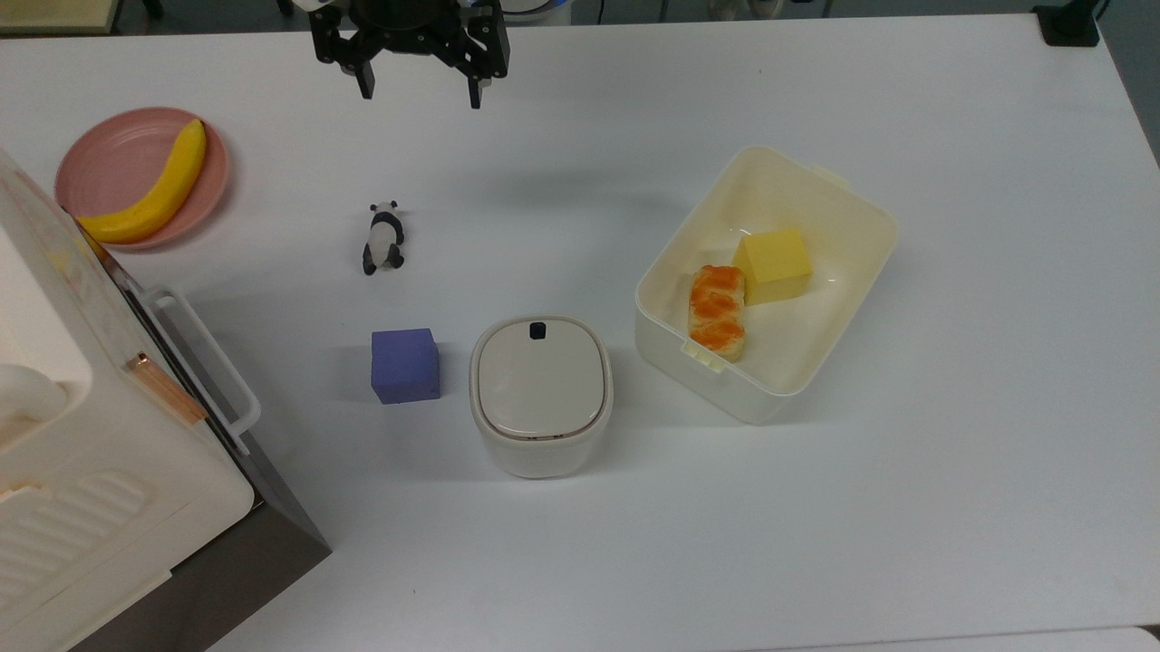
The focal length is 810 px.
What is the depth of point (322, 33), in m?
0.617
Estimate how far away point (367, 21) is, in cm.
57.2
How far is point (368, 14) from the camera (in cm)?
56.4
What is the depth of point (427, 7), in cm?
56.3
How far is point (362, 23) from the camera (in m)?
0.606
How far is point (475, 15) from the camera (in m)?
0.600
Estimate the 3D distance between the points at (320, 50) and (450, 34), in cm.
11.0
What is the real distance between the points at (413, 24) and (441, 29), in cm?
3.8
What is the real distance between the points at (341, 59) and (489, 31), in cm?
13.5
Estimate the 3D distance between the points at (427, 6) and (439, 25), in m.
0.038
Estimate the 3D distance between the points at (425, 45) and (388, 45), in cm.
3.6
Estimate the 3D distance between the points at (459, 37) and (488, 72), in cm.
3.4
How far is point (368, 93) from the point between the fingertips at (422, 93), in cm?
4.5
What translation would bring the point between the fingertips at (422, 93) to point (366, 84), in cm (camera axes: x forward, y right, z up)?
-1.8, -4.4, 0.2
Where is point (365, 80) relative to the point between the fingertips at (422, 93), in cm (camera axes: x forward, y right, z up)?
-2.3, -4.3, 0.5
